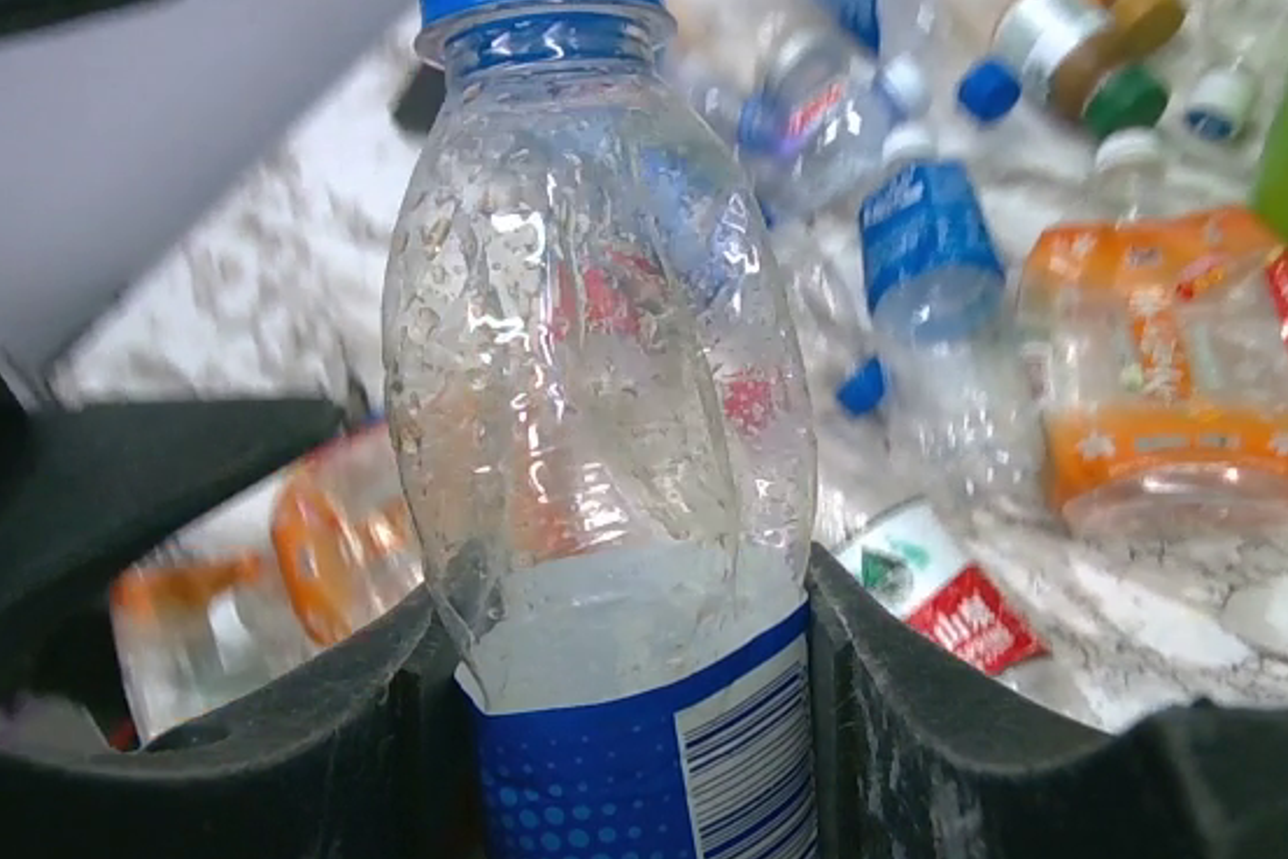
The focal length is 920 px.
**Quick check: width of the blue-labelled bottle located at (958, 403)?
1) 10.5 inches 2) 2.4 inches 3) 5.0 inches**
2) 2.4 inches

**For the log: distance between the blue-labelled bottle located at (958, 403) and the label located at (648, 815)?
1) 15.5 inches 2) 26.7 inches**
1) 15.5 inches

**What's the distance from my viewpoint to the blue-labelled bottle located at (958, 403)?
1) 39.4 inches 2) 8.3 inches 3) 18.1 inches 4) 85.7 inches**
3) 18.1 inches

